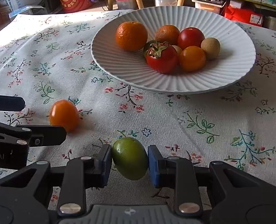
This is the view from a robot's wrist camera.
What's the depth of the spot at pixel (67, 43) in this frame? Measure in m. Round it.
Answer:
Around 0.33 m.
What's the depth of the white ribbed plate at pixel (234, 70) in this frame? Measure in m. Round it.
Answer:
Around 0.20 m.
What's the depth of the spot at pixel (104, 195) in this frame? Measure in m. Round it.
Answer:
Around 0.16 m.
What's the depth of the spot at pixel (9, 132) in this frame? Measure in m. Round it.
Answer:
Around 0.12 m.
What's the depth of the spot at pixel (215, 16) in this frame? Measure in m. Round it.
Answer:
Around 0.27 m.
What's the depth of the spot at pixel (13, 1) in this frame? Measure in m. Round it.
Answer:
Around 1.22 m.
